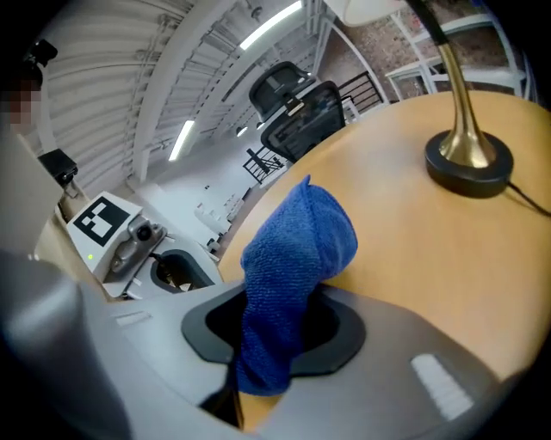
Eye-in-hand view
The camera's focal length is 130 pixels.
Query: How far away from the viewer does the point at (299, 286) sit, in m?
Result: 0.066 metres
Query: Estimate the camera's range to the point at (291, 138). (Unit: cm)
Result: 68.5 centimetres
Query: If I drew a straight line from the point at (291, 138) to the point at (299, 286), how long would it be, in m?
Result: 0.793 metres
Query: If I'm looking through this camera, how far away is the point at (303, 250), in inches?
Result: 2.7 inches
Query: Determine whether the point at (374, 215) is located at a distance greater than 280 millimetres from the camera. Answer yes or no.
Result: no
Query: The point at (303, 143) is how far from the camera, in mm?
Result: 739 millimetres
